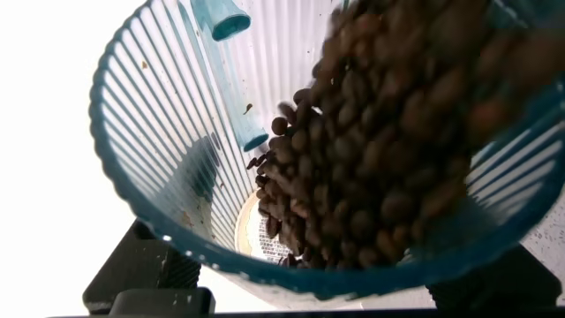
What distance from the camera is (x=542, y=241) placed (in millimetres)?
219

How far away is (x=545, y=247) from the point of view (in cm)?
21.8
